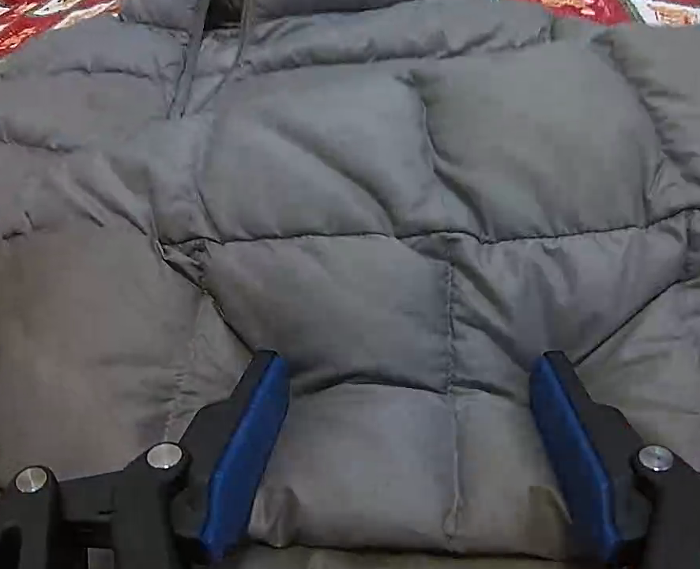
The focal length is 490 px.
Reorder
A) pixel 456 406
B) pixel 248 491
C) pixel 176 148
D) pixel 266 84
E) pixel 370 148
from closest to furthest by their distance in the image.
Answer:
pixel 248 491
pixel 456 406
pixel 370 148
pixel 176 148
pixel 266 84

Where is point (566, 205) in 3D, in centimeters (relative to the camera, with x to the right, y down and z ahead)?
(6.0, -2.1, 12.3)

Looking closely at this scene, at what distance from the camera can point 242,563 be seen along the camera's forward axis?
0.09 metres

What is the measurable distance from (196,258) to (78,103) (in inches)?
5.99

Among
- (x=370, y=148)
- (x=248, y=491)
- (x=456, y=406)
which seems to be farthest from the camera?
(x=370, y=148)

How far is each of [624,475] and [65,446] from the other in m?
0.13

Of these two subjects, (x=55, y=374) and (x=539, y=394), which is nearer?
(x=539, y=394)

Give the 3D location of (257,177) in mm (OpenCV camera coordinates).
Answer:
(-30, -33, 149)

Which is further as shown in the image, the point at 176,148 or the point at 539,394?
the point at 176,148

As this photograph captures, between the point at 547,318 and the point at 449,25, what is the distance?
0.606ft

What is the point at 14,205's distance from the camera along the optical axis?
17.5cm

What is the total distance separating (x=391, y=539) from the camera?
91 millimetres

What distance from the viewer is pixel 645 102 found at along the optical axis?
134 mm

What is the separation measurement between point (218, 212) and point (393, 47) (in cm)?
13.5

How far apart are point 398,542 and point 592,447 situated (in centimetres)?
4.4

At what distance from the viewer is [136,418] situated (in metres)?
0.11

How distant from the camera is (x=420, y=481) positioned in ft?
0.32

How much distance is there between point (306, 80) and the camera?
7.67 inches

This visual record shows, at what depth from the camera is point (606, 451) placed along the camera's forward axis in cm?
7.3

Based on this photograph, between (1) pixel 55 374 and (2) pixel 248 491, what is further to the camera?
(1) pixel 55 374

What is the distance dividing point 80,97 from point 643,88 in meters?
0.27

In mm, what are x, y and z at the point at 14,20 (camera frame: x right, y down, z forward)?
(-471, -332, 469)

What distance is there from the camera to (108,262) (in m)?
0.15
